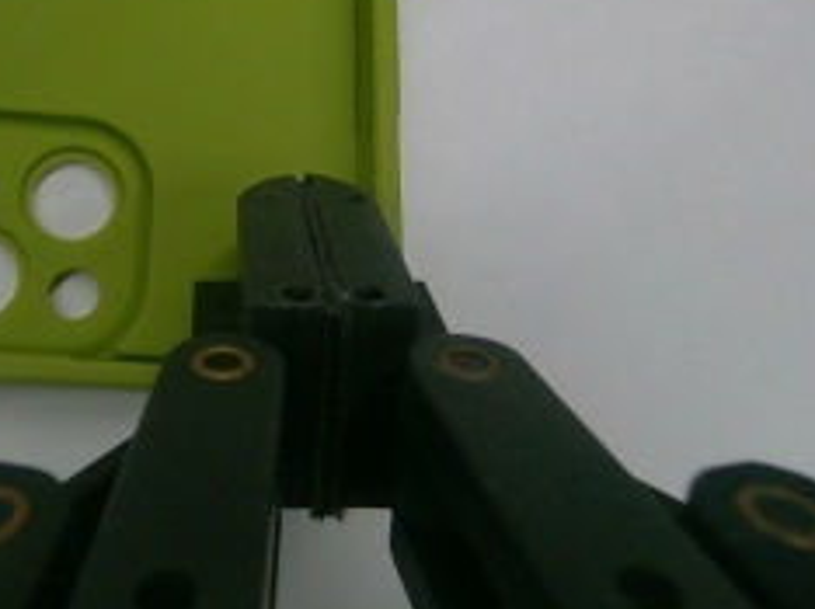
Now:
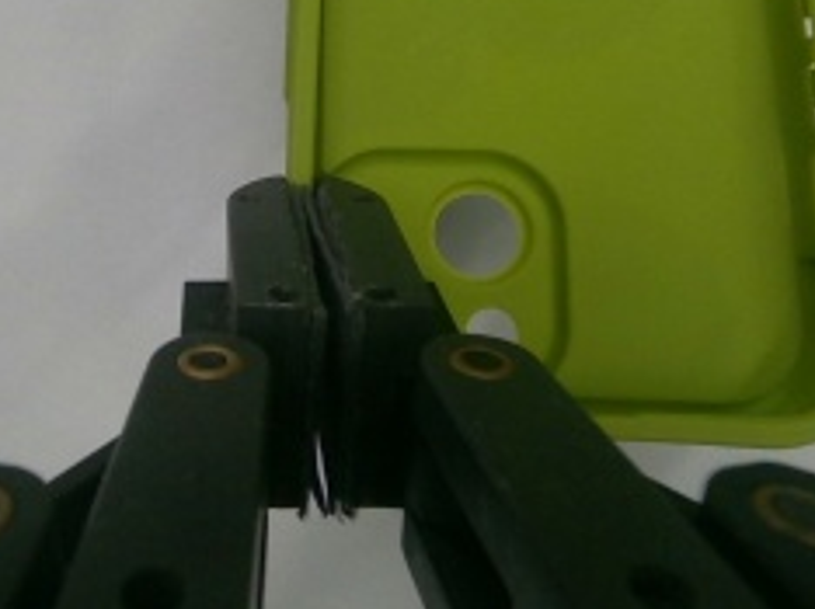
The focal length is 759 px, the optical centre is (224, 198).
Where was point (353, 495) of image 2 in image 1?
on the gripper
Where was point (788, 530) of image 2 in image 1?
on the gripper
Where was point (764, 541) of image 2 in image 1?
on the gripper
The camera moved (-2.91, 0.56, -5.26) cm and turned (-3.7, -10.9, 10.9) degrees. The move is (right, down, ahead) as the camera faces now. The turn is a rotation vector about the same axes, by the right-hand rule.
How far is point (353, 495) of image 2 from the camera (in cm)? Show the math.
In image 1: it moves with the camera, so can't triangulate
Depth ≈ 7.8 cm
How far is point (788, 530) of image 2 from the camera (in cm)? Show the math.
In image 1: it moves with the camera, so can't triangulate
Depth ≈ 5.3 cm
